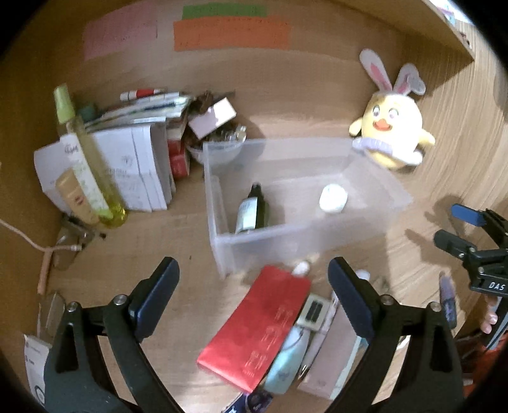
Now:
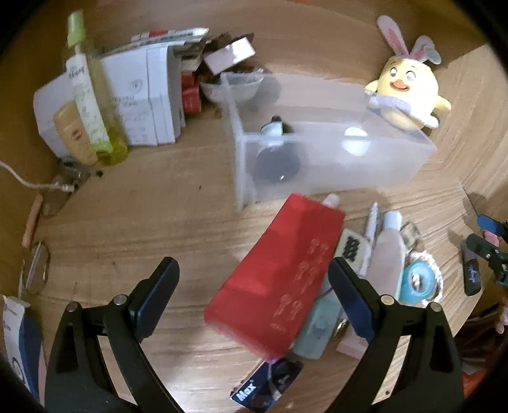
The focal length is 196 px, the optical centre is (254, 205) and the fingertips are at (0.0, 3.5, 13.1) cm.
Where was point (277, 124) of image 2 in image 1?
[253, 200]
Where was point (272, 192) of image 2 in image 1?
[250, 263]
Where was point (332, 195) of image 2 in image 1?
[302, 263]
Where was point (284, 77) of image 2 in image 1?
[264, 140]
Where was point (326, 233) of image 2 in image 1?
[292, 301]
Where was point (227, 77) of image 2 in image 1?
[209, 147]
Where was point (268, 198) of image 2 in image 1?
[247, 268]
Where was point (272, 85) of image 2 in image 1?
[255, 145]
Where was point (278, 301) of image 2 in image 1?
[248, 355]
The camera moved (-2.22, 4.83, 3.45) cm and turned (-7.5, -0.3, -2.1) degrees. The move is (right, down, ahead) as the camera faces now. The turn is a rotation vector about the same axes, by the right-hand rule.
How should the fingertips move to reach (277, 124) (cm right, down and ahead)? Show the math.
Same point in image 1: (253, 200)
Lens distortion: too large to triangulate
Depth ≈ 18.7 cm
Right of the camera ≈ 2.4 cm
Down from the camera ≈ -8.3 cm
From the fingertips = (right, down, depth) − fingertips = (2.4, -8.3, 18.7) − (0.0, 3.5, 13.1) = (2.4, -11.8, 5.6) cm
Between the fingers? no
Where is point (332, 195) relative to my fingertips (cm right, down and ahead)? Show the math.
Same point in image 1: (302, 263)
Lens distortion: too large to triangulate
Depth ≈ 18.1 cm
Right of the camera ≈ 7.7 cm
Down from the camera ≈ -1.0 cm
From the fingertips = (right, down, depth) − fingertips = (7.7, -1.0, 18.1) − (0.0, 3.5, 13.1) = (7.7, -4.5, 5.0) cm
Between the fingers? no
